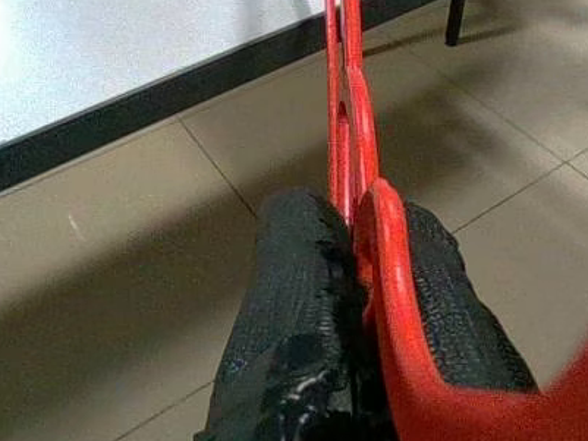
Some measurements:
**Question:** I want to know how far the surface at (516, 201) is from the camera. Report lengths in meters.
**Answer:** 1.031 meters

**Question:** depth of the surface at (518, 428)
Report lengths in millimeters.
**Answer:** 54 millimeters

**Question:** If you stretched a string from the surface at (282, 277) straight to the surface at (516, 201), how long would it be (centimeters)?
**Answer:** 104.0 centimeters

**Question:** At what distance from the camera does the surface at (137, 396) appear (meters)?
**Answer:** 0.871 meters

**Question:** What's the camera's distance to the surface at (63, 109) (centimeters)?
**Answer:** 17.3 centimeters

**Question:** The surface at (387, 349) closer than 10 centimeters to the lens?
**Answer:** yep

